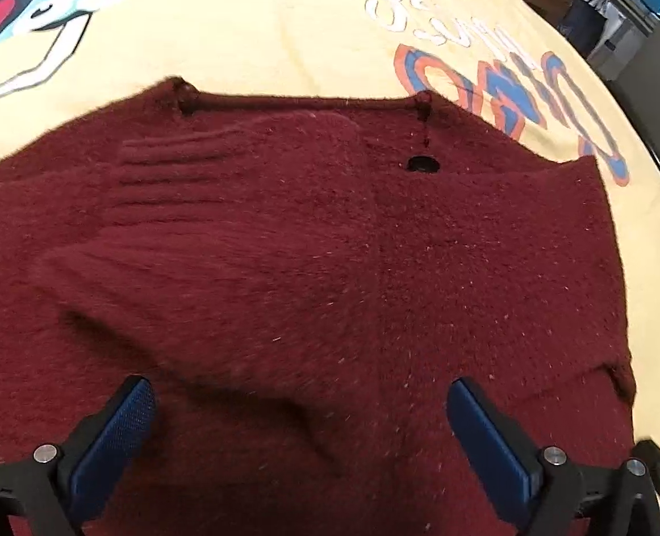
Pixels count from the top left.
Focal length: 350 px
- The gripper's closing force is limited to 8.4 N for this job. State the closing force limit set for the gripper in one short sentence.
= The gripper's closing force limit is 8.4 N.
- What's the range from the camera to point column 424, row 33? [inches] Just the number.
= 11.6
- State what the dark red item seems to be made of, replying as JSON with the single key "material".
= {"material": "knitted fabric"}
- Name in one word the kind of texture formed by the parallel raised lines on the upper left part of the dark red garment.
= Ribbed
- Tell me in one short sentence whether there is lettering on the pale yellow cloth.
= Yes, there is lettering on the pale yellow cloth.
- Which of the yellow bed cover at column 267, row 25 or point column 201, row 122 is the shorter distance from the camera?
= point column 201, row 122
